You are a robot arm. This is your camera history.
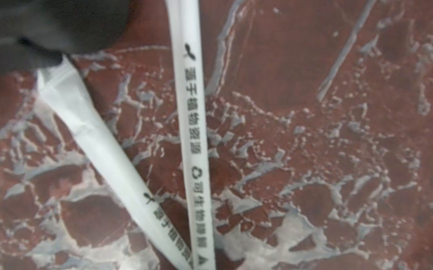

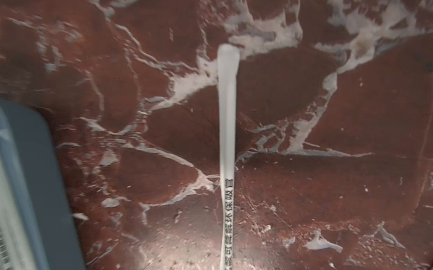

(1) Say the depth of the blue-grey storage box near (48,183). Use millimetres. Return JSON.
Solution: {"answer_mm": 160}
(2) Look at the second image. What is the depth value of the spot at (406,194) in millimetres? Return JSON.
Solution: {"answer_mm": 162}
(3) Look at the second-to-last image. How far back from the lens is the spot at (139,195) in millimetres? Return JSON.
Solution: {"answer_mm": 85}
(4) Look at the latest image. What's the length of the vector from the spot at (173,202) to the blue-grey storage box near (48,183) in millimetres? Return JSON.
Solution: {"answer_mm": 90}
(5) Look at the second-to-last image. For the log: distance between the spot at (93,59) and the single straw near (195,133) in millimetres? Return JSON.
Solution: {"answer_mm": 45}
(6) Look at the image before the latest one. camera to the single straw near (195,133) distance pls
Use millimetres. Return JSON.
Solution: {"answer_mm": 85}
